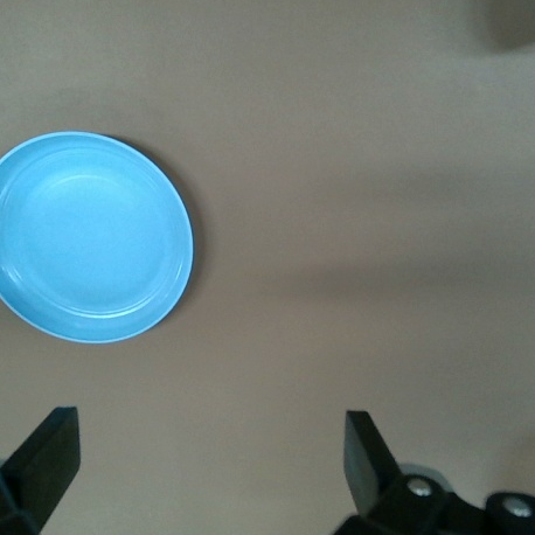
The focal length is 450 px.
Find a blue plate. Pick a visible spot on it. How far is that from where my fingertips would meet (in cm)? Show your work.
Where the fingertips would meet: pixel (216, 421), depth ≈ 16.4 cm
Blue plate: pixel (83, 237), depth ≈ 41.9 cm
Forward = object depth - fingertip depth = 41.9 - 16.4 = 25.5 cm
Right of the fingertips ≈ -14.0 cm
Down from the fingertips ≈ -7.7 cm
Straight-line distance = √(forward² + right² + down²) = √(25.5² + (-14.0)² + (-7.7)²) = 30.1 cm
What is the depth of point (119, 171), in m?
0.40
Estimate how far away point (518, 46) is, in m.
0.37
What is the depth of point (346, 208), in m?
0.41
